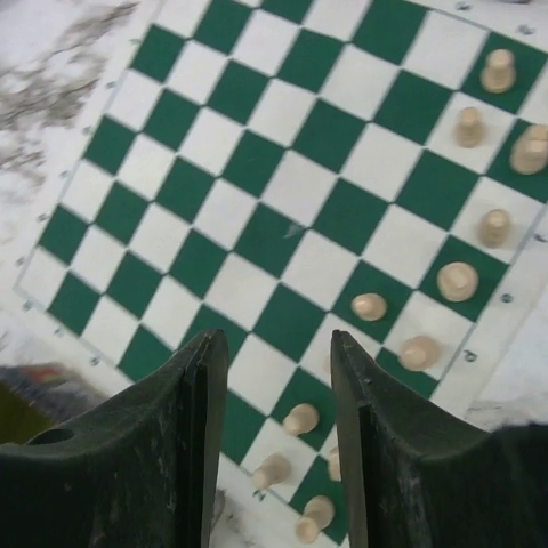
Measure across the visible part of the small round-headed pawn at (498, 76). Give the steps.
Actual size ≈ 2.4 cm
Endpoints: (498, 49), (498, 93)
Apparent size = 93 − 49 = 44 px
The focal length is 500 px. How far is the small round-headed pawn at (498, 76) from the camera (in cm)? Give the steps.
Distance from the camera = focal length × actual size ÷ apparent size = 500 × 2.4 ÷ 44 = 27.3 cm
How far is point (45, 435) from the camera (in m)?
0.073
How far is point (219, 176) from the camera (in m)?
0.327
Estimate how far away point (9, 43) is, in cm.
40.2
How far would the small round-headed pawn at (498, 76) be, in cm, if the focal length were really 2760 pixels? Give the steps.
Distance from the camera = focal length × actual size ÷ apparent size = 2760 × 2.4 ÷ 44 = 150.5 cm
